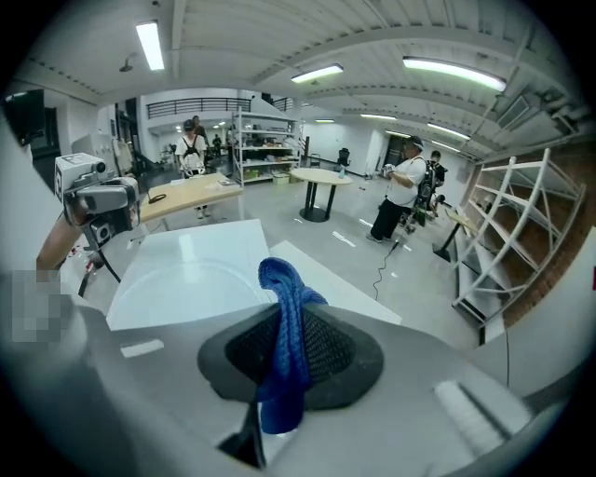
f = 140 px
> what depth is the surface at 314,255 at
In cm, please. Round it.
174 centimetres
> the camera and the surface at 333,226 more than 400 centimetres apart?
no
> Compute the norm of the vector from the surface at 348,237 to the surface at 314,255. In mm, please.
720 millimetres
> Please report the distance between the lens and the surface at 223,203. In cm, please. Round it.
266 centimetres
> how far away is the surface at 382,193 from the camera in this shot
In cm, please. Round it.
414 centimetres
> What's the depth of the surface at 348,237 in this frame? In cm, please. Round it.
209 centimetres
